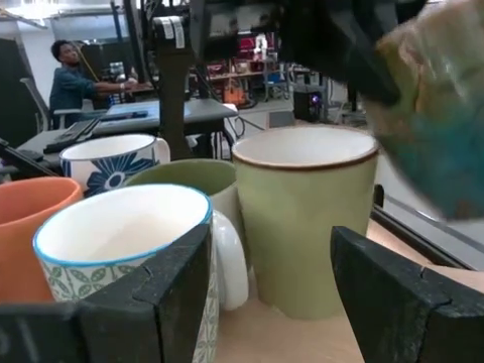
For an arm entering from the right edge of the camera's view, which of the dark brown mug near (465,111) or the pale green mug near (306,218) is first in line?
the dark brown mug
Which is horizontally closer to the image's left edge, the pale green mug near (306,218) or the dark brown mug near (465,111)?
the pale green mug
